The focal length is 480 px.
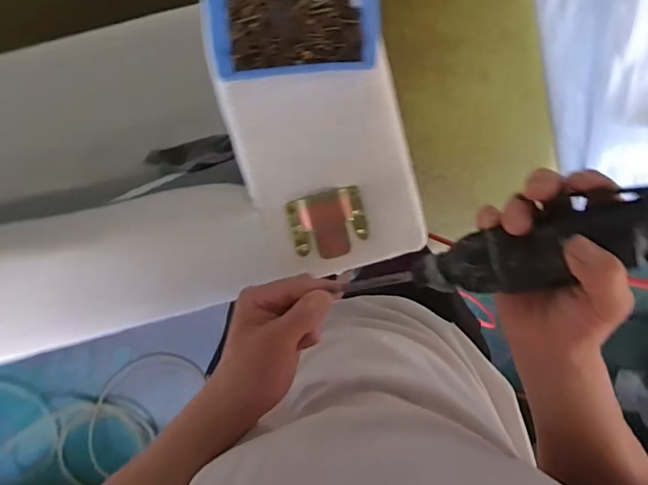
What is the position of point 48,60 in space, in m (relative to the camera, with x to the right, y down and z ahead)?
(-0.630, -0.421, 1.099)

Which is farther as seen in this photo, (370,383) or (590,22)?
(590,22)

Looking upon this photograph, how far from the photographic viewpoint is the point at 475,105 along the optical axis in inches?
51.83

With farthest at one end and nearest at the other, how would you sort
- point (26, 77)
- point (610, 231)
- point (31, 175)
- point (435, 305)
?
point (31, 175)
point (26, 77)
point (435, 305)
point (610, 231)

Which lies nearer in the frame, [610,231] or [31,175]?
[610,231]

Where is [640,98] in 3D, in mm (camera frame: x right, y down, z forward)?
(888, -404, 1270)

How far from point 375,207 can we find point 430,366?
0.17 metres

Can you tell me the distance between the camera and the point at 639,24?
127.2cm

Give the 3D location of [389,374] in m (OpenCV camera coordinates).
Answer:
(0.062, 0.118, 0.459)

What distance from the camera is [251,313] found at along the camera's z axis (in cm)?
40.4

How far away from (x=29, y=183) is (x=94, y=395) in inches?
36.84

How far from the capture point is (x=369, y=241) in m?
0.49

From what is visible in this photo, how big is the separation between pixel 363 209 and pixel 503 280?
0.20 metres

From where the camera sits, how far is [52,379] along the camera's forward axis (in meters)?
1.84

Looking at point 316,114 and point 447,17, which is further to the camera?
point 447,17

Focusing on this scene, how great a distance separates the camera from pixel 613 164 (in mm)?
1356

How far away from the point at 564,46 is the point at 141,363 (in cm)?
182.4

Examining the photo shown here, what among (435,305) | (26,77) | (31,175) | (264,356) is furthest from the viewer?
(31,175)

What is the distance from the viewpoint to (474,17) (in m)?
1.28

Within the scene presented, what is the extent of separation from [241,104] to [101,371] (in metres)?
1.69

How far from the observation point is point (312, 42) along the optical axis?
424mm

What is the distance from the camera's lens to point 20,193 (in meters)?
1.27

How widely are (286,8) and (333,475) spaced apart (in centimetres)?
37.5
